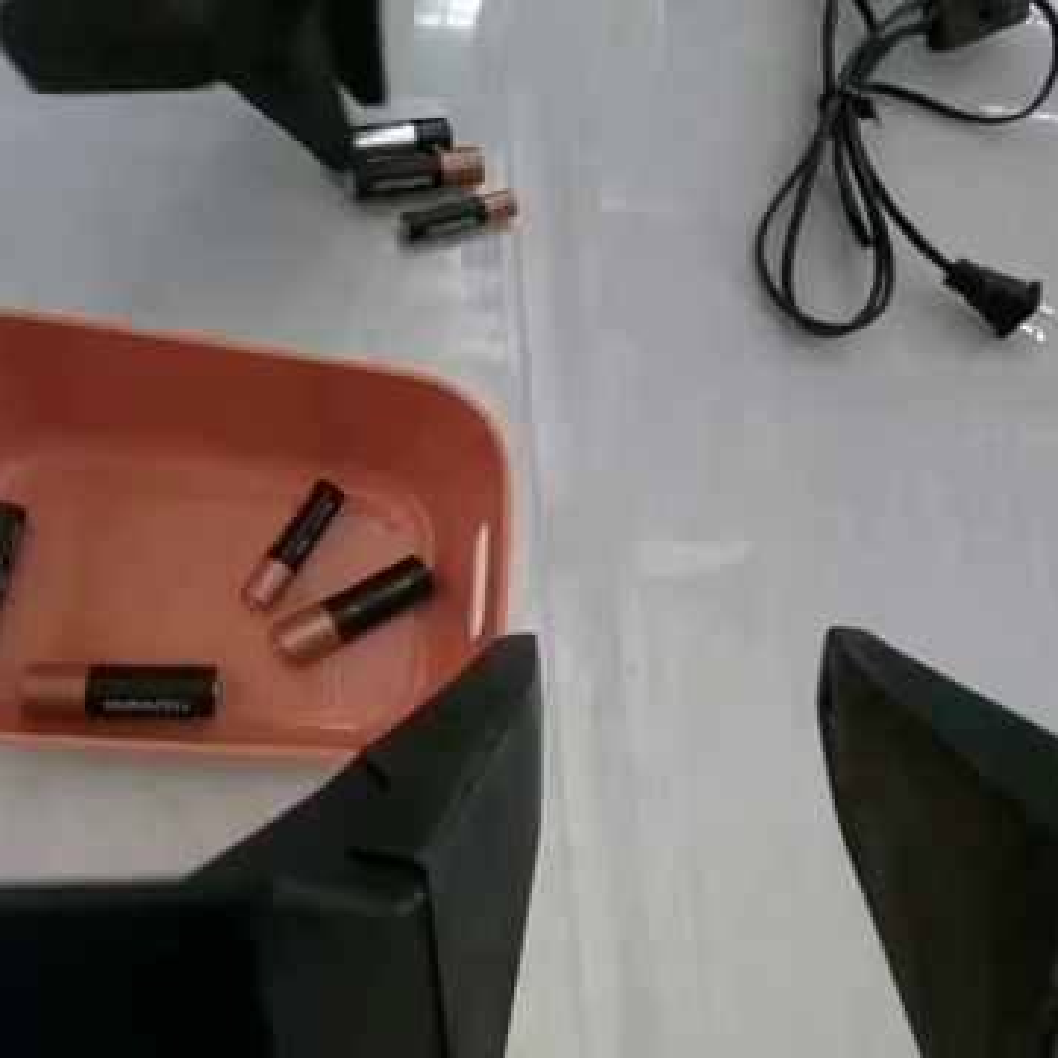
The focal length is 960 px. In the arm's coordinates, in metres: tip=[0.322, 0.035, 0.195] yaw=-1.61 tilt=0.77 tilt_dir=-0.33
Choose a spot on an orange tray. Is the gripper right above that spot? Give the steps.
Orange tray: at (163, 439)
Where the gripper would land: (459, 822)
Offset right in the image ≈ -0.095 m
Offset up in the image ≈ 0.103 m
Image right, in the arm's axes = (cos(yaw), sin(yaw)) = (cos(-1.61), sin(-1.61)) = (-0.039, -0.999)
Image up, in the arm's axes = (-sin(yaw), cos(yaw)) = (0.999, -0.039)
Move = offset right · image right + offset up · image up = -0.095 · (-0.039, -0.999) + 0.103 · (0.999, -0.039) = (0.107, 0.091) m
Target = tip + move = (0.322, 0.035) + (0.107, 0.091) = (0.429, 0.126) m
Length of the move = √(0.107² + 0.091²) = 0.140 m
Lined up (within 0.02 m)? 0.140 ≥ 0.02, so no
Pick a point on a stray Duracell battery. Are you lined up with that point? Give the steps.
Stray Duracell battery: at (4, 518)
Where the gripper would land: (459, 822)
Offset right in the image ≈ -0.131 m
Offset up in the image ≈ 0.075 m
Image right, in the arm's axes = (cos(yaw), sin(yaw)) = (cos(-1.61), sin(-1.61)) = (-0.039, -0.999)
Image up, in the arm's axes = (-sin(yaw), cos(yaw)) = (0.999, -0.039)
Move = offset right · image right + offset up · image up = -0.131 · (-0.039, -0.999) + 0.075 · (0.999, -0.039) = (0.080, 0.128) m
Target = tip + move = (0.322, 0.035) + (0.080, 0.128) = (0.402, 0.163) m
Length of the move = √(0.080² + 0.128²) = 0.151 m
Lined up (within 0.02 m)? 0.151 ≥ 0.02, so no
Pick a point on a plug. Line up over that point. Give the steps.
Plug: at (997, 295)
Where the gripper would land: (459, 822)
Offset right in the image ≈ 0.205 m
Offset up in the image ≈ 0.209 m
Image right, in the arm's axes = (cos(yaw), sin(yaw)) = (cos(-1.61), sin(-1.61)) = (-0.039, -0.999)
Image up, in the arm's axes = (-sin(yaw), cos(yaw)) = (0.999, -0.039)
Move = offset right · image right + offset up · image up = 0.205 · (-0.039, -0.999) + 0.209 · (0.999, -0.039) = (0.201, -0.213) m
Target = tip + move = (0.322, 0.035) + (0.201, -0.213) = (0.523, -0.178) m
Length of the move = √(0.201² + (-0.213)²) = 0.293 m
Lined up before the move (within 0.02 m)? 0.293 ≥ 0.02, so no
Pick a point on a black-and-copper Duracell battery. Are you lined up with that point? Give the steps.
Black-and-copper Duracell battery: at (286, 556)
Where the gripper would land: (459, 822)
Offset right in the image ≈ -0.057 m
Offset up in the image ≈ 0.072 m
Image right, in the arm's axes = (cos(yaw), sin(yaw)) = (cos(-1.61), sin(-1.61)) = (-0.039, -0.999)
Image up, in the arm's axes = (-sin(yaw), cos(yaw)) = (0.999, -0.039)
Move = offset right · image right + offset up · image up = -0.057 · (-0.039, -0.999) + 0.072 · (0.999, -0.039) = (0.074, 0.054) m
Target = tip + move = (0.322, 0.035) + (0.074, 0.054) = (0.396, 0.089) m
Length of the move = √(0.074² + 0.054²) = 0.092 m
Lined up (within 0.02 m)? 0.092 ≥ 0.02, so no
